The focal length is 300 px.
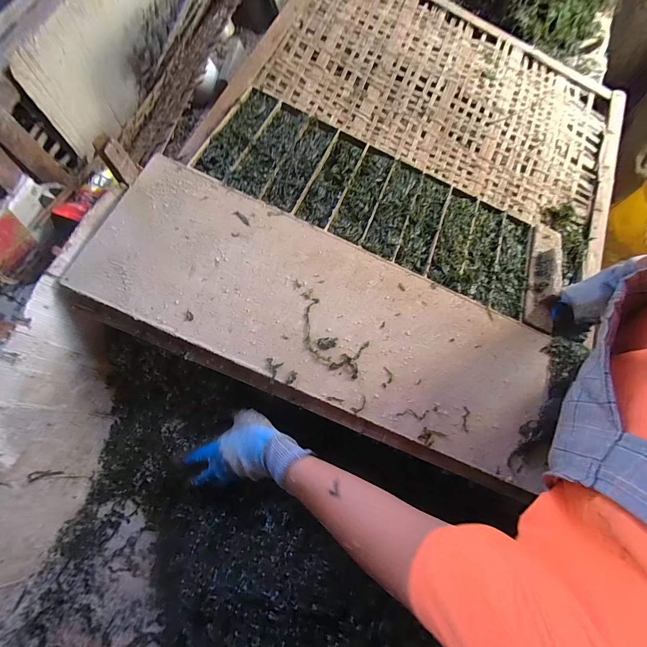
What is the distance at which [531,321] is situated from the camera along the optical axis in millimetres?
504

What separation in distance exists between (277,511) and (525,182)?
77.2 cm

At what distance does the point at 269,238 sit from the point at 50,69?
0.378 meters

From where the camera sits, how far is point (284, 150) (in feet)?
1.694

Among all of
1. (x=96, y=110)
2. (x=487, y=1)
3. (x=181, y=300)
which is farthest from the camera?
(x=487, y=1)

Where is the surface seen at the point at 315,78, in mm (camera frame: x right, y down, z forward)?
(-15, -493, 606)

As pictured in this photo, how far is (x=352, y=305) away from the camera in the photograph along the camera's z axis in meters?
0.453

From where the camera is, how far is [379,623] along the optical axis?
34.9cm

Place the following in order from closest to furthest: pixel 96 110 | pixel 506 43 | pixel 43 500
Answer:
pixel 43 500
pixel 96 110
pixel 506 43

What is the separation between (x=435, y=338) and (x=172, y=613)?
59.5cm

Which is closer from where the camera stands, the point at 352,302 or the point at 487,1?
the point at 352,302

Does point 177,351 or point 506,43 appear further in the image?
point 506,43

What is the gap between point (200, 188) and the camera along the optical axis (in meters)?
0.459

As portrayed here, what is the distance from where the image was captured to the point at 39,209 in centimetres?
41.3

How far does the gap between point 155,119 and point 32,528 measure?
27.65 inches

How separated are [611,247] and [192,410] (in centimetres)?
152.1

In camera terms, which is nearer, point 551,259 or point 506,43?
point 551,259

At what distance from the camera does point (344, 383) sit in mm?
423

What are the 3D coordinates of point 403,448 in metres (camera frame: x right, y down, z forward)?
(0.113, 0.176, 0.422)

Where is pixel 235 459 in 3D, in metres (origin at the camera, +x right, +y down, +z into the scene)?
(-0.119, 0.184, 0.407)

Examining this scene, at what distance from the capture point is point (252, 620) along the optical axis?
1.166 ft

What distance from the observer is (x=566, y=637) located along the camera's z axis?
155 mm

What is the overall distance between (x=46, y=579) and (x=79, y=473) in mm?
155
